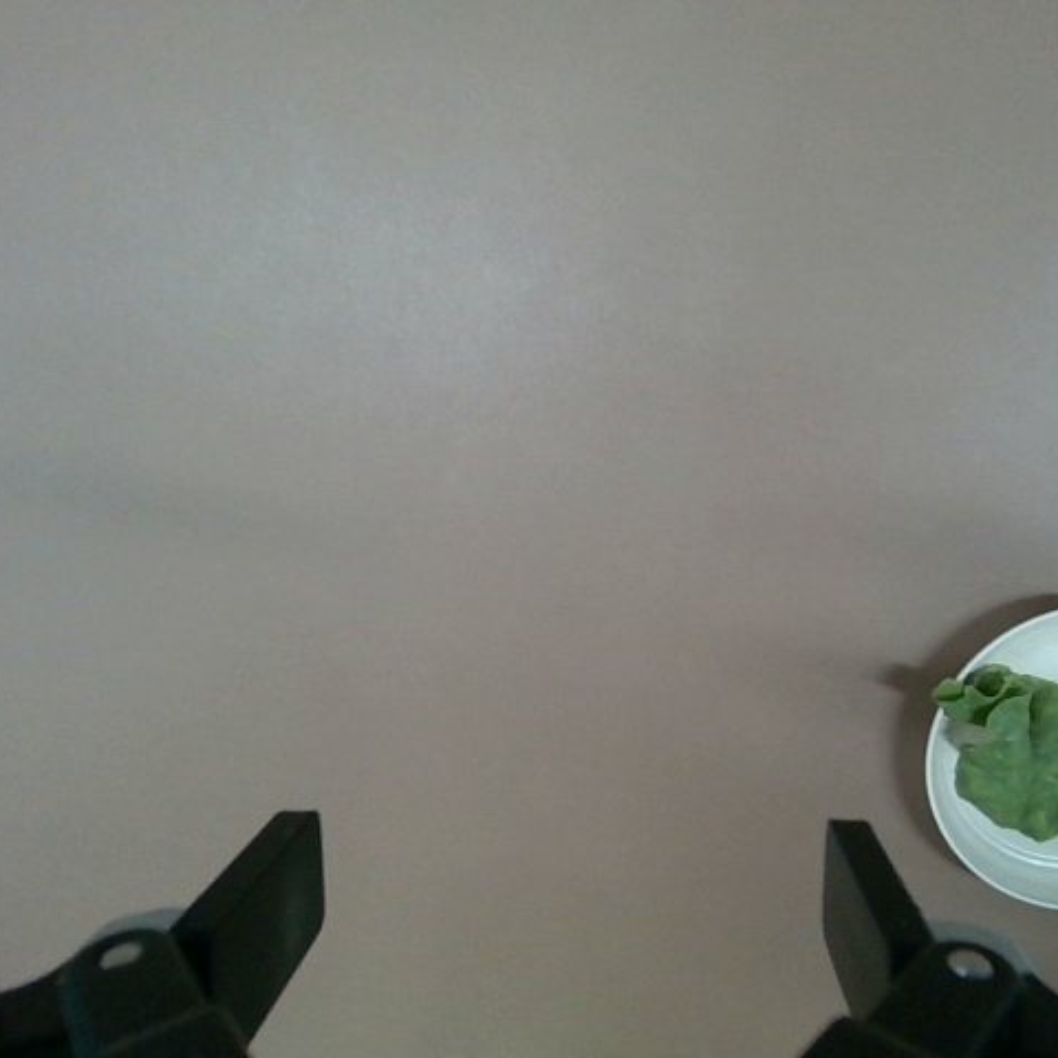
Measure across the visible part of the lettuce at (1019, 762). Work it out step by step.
Physical span ≈ 9.5 cm
Endpoints: (994, 820), (1055, 684)
Span in the image = √((1055 − 994)² + (820 − 684)²) = 149 px
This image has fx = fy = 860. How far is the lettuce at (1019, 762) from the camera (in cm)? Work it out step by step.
Depth = focal length × physical span ÷ span in the image = 860 × 9.5 ÷ 149 = 54.8 cm
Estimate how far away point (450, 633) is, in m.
0.557
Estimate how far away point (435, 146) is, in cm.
50.6
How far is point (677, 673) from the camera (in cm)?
55.0
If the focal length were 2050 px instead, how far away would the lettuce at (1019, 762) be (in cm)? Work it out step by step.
Depth = focal length × physical span ÷ span in the image = 2050 × 9.5 ÷ 149 = 130.7 cm
